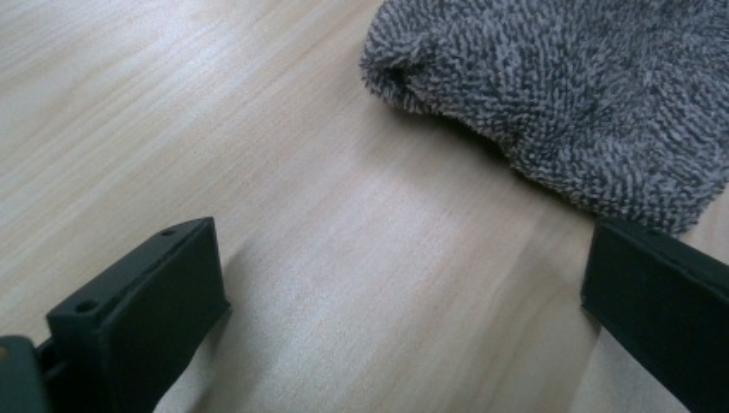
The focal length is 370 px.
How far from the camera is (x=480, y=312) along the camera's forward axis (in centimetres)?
9.9

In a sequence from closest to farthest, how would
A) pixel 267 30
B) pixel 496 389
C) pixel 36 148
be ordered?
pixel 496 389, pixel 36 148, pixel 267 30

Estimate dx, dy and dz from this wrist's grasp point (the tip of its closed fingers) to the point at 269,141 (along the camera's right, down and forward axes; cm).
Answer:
(-4.1, -2.9, 0.9)

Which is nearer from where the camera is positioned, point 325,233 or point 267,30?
point 325,233

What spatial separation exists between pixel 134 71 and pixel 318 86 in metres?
0.068

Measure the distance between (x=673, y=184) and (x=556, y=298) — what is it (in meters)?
0.040

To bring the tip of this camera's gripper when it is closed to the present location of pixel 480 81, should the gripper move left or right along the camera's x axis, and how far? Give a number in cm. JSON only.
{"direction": "right", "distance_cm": 1.9}

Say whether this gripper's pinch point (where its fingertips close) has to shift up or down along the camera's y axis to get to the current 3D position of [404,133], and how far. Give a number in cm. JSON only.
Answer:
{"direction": "up", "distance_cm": 3.2}

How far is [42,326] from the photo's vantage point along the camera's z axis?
9.6 cm

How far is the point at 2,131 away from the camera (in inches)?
4.81

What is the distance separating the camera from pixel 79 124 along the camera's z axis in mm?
124

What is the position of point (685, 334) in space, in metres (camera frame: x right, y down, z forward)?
(0.056, 0.022, 0.065)

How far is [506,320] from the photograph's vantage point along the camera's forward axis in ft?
0.322

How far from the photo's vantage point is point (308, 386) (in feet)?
0.298

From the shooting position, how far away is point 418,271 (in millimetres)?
104

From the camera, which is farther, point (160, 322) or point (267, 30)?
point (267, 30)

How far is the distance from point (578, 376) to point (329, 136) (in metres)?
0.097

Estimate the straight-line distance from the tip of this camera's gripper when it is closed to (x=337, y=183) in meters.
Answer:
0.023

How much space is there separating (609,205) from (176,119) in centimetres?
13.5

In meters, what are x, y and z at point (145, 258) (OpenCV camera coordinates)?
(-0.040, 0.009, 0.067)

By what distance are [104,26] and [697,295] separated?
198 mm

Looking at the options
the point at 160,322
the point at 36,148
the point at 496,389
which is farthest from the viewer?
the point at 36,148

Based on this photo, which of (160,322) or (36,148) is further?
(36,148)

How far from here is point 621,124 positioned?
10.3 centimetres

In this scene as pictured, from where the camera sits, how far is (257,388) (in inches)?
3.57

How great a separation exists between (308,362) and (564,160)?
86 mm

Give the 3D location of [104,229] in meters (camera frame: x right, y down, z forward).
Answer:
(-0.076, 0.007, 0.108)
